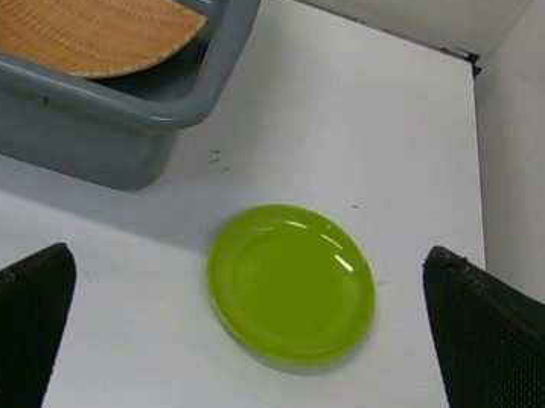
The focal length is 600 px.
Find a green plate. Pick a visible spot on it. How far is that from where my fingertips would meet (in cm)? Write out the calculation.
Where the fingertips would meet: pixel (247, 258), depth ≈ 14.9 cm
Green plate: pixel (293, 291), depth ≈ 51.3 cm
Forward = object depth − fingertip depth = 51.3 − 14.9 = 36.4 cm
Right of the fingertips ≈ 2.5 cm
Down from the fingertips ≈ 7.5 cm
Total distance = √(forward² + right² + down²) = √(36.4² + 2.5² + 7.5²) = 37.2 cm
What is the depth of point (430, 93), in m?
0.725
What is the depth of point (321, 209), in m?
0.580
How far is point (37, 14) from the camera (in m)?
0.585
